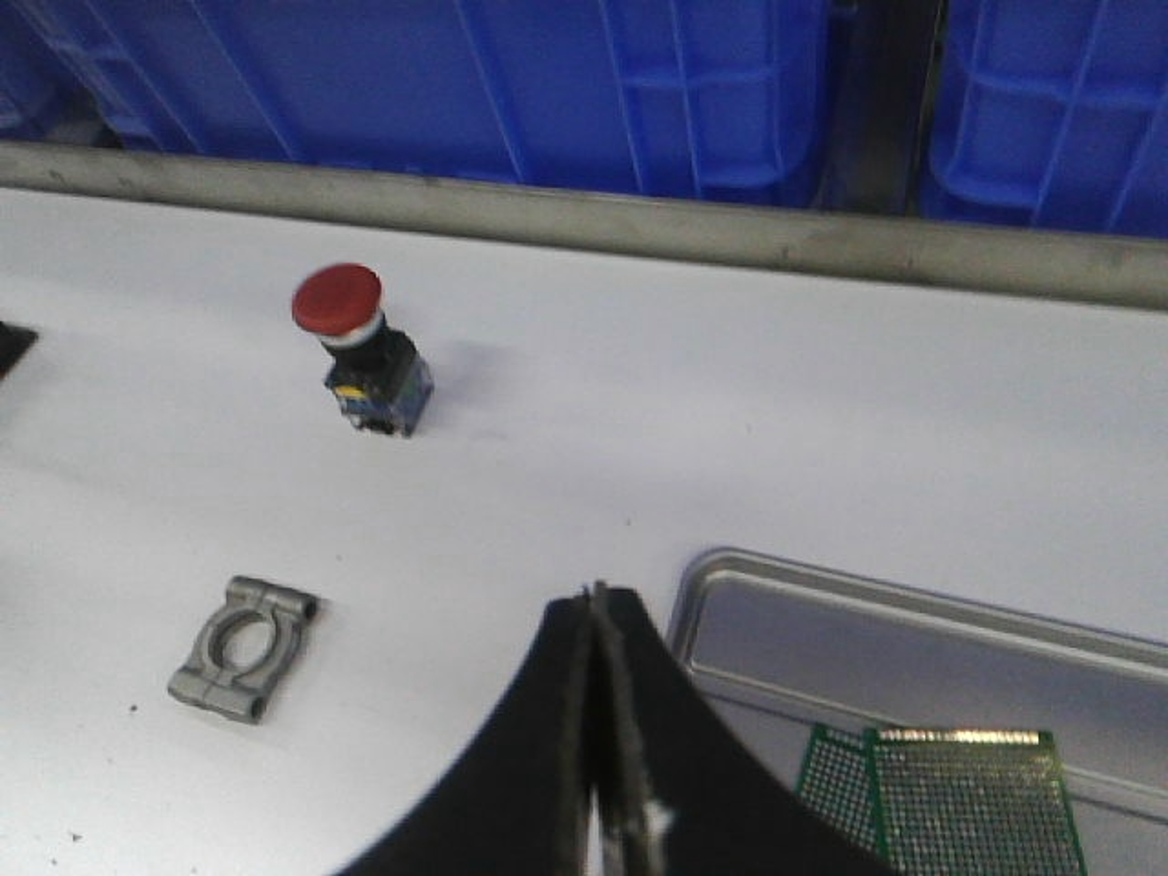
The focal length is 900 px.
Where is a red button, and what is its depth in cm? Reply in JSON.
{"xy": [334, 302], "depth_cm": 37.0}
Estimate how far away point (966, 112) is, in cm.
36.0
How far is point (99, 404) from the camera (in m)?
0.466
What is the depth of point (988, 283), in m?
0.414
